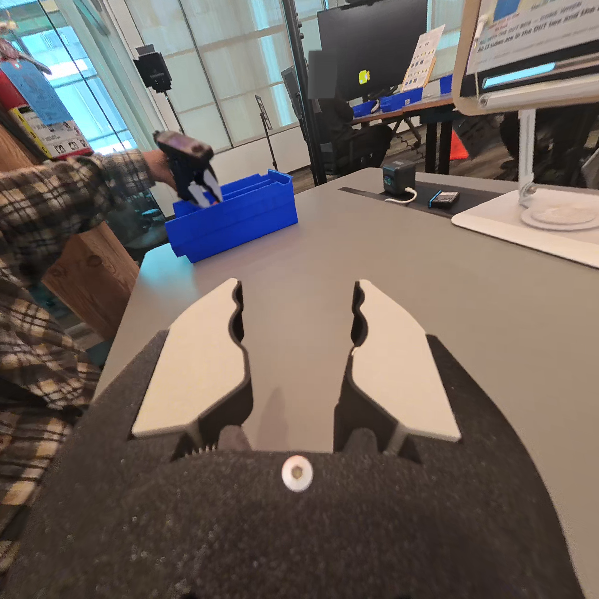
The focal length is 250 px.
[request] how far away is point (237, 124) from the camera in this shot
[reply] 4517 millimetres
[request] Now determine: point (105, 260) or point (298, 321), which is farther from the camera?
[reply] Point (105, 260)
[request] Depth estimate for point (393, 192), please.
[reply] 581 millimetres
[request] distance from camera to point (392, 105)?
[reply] 2153 millimetres
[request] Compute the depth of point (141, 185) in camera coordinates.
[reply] 527 millimetres
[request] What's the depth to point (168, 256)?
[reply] 655 millimetres
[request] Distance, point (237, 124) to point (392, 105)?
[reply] 3377 millimetres
